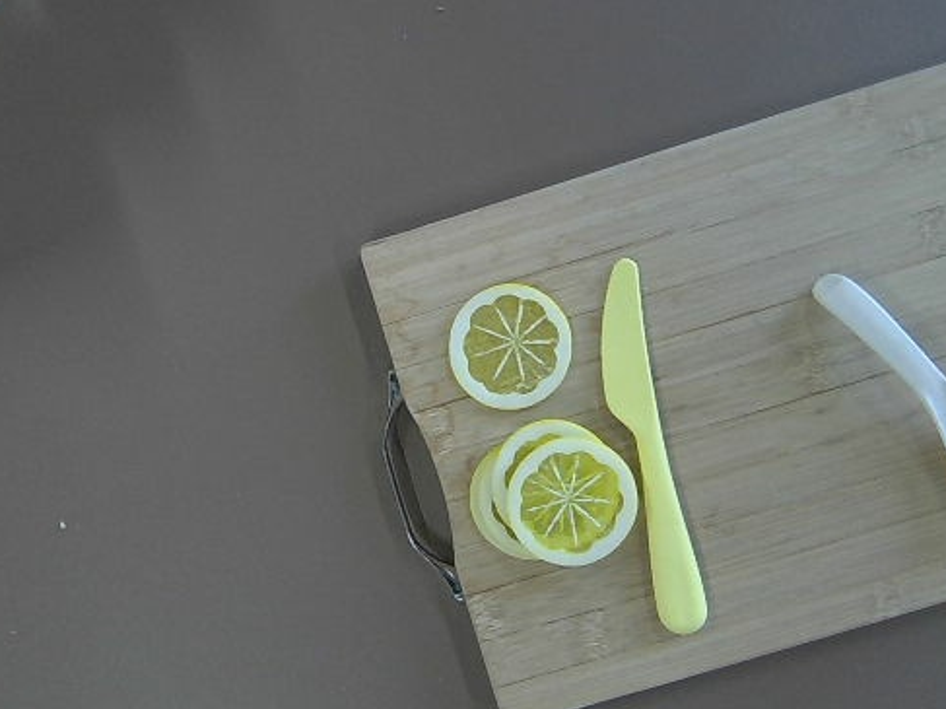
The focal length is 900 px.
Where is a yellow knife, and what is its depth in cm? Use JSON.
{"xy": [626, 358], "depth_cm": 42.8}
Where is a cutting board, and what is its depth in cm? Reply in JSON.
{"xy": [832, 513], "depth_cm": 42.3}
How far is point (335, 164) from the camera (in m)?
0.458
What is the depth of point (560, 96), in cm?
45.3
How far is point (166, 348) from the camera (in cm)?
45.8
